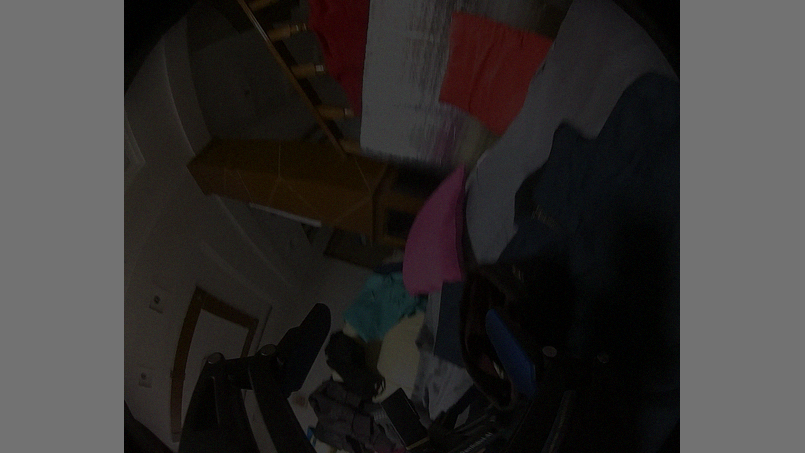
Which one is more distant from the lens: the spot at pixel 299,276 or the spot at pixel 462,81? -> The spot at pixel 299,276
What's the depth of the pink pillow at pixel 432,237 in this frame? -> 64.6 cm
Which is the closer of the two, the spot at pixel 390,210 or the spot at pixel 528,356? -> The spot at pixel 528,356
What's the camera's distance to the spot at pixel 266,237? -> 271.1 cm
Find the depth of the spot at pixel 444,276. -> 59.8 cm
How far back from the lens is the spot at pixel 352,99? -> 79.5 cm
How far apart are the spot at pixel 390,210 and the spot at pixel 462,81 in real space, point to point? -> 71.6 cm
